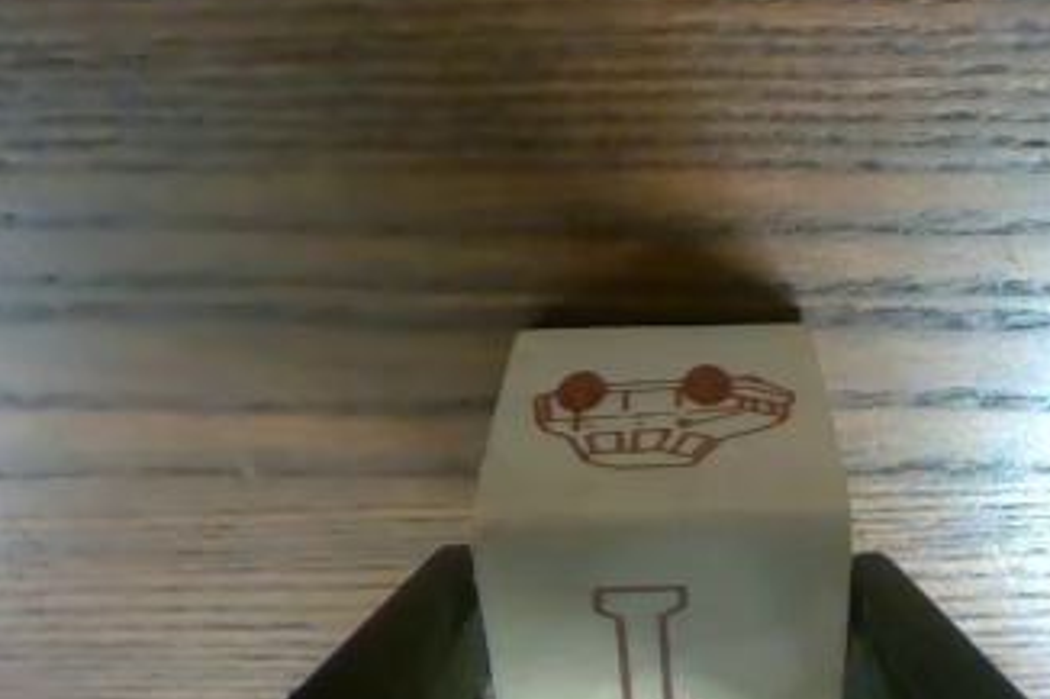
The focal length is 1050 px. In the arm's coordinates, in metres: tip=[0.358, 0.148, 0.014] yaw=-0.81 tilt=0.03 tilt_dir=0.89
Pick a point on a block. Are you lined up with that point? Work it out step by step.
Block: at (661, 517)
Spot straight below the gripper: (655, 602)
Error right in the image: about 0.000 m
Error up in the image: about 0.015 m
Image right, in the arm's axes = (cos(yaw), sin(yaw)) = (cos(-0.81), sin(-0.81)) = (0.689, -0.724)
Image up, in the arm's axes = (-sin(yaw), cos(yaw)) = (0.724, 0.689)
Move = error right * image right + error up * image up = 0.000 * (0.689, -0.724) + 0.015 * (0.724, 0.689) = (0.011, 0.010) m
New position = tip + move = (0.358, 0.148) + (0.011, 0.010) = (0.369, 0.158) m
Length of the move = sqrt(0.011^2 + 0.010^2) = 0.015 m
Lined up (within 0.02 m)? 0.015 < 0.02, so yes
